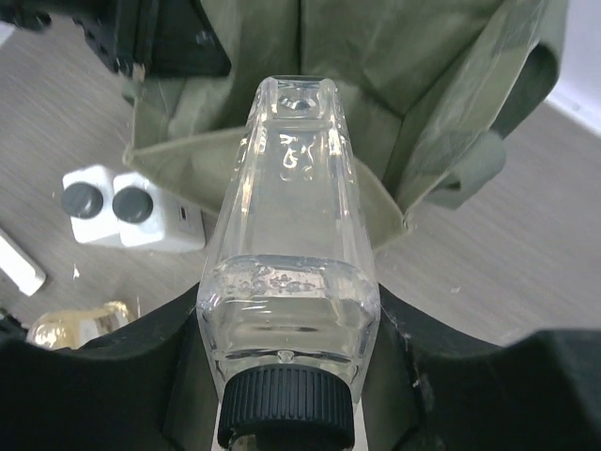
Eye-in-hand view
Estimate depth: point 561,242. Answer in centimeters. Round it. The camera is 51 cm from point 561,242.
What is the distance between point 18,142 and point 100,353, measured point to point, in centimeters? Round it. 64 cm or so.
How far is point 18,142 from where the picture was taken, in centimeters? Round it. Looks like 55 cm.
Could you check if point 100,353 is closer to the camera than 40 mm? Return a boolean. False
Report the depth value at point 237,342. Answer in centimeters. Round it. 9 cm or so.
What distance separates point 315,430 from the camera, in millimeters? Roughly 85 mm.
